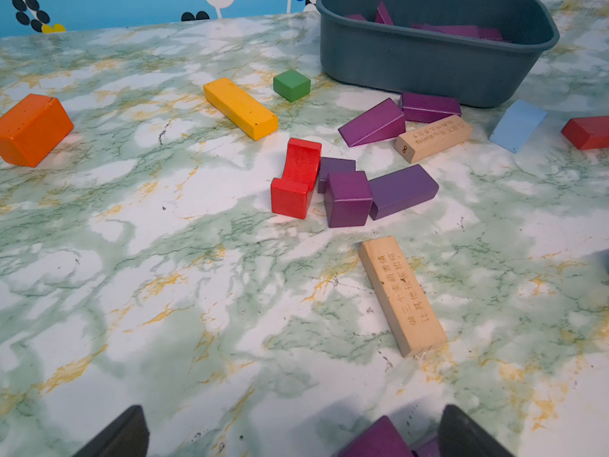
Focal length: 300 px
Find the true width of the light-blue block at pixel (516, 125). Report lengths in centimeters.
~3 centimeters
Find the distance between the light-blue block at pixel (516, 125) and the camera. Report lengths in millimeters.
~284 millimeters
